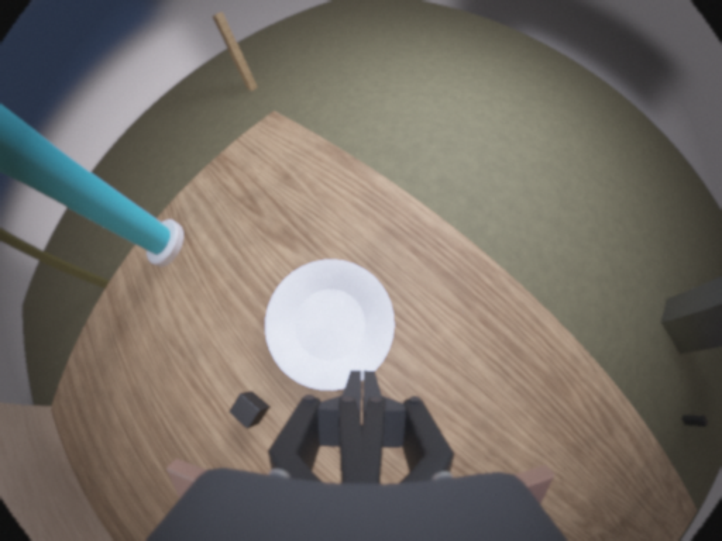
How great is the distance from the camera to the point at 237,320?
0.350m

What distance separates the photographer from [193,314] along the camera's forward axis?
0.360 m

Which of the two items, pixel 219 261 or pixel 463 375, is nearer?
pixel 463 375

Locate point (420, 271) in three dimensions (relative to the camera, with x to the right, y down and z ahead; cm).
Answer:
(7.9, 0.1, 34.4)

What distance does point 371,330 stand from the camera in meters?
0.319

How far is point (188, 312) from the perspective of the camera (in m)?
0.363

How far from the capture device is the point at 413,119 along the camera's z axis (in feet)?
5.436

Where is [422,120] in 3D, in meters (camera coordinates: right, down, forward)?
(0.437, -1.071, 1.646)

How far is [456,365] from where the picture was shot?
0.301 metres

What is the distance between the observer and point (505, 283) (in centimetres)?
32.5

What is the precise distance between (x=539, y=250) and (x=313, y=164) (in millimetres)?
1377

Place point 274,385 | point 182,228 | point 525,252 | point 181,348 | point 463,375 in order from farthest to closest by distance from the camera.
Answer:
point 525,252
point 182,228
point 181,348
point 274,385
point 463,375

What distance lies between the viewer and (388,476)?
26.2 centimetres

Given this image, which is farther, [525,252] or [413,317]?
[525,252]

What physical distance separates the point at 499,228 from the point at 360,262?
126.2 centimetres

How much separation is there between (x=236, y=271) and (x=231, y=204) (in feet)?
0.423

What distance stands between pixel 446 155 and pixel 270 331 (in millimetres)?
1592

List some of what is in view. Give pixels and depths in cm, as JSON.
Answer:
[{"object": "plate", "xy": [329, 323], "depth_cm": 33.1}, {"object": "block", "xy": [248, 409], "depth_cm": 27.6}]
